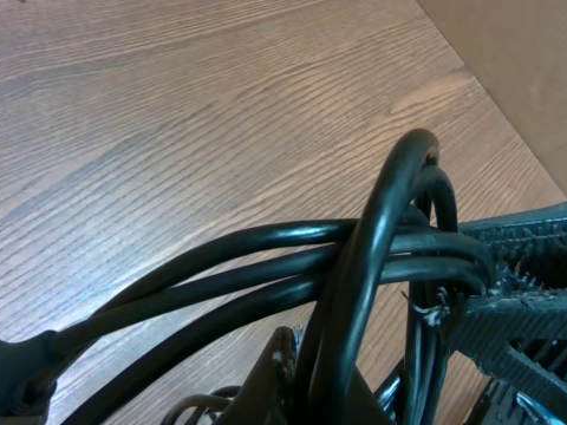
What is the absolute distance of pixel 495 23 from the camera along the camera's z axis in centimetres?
62.8

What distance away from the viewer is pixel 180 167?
1.386 feet

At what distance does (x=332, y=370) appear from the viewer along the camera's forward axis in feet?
0.222

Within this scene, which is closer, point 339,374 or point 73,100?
point 339,374

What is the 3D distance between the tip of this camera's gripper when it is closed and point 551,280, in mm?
82

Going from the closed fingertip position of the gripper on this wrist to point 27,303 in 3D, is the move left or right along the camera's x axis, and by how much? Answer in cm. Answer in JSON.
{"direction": "left", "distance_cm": 21.7}

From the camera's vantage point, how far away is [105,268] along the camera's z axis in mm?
362

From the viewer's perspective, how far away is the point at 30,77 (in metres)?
0.398

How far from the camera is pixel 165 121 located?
43.5 centimetres

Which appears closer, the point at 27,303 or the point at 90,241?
the point at 27,303

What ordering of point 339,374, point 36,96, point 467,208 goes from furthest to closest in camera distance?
1. point 467,208
2. point 36,96
3. point 339,374

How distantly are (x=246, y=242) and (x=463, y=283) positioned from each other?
0.182 feet

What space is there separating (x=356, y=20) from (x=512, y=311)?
63.7 centimetres

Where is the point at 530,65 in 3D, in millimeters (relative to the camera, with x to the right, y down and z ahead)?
(422, -251, 618)

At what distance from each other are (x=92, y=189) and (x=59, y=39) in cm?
17.5

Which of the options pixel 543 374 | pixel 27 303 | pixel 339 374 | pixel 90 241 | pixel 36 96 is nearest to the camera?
pixel 339 374

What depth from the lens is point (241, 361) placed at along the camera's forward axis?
0.376m

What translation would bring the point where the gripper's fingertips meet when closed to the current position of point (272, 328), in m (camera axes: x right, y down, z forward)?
(-0.018, 0.086, 0.304)

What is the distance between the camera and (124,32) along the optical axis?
455 millimetres

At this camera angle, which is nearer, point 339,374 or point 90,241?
point 339,374

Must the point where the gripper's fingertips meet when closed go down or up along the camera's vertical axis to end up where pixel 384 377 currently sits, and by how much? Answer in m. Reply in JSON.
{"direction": "down", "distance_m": 0.151}

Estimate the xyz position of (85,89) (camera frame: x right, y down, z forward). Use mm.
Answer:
(-205, -128, 414)

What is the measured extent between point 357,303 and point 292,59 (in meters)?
0.523

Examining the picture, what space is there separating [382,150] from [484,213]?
0.199 metres

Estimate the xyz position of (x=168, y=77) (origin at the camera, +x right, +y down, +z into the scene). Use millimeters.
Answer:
(-132, -157, 456)

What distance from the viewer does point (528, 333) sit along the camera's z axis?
0.088m

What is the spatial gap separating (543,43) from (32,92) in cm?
71.5
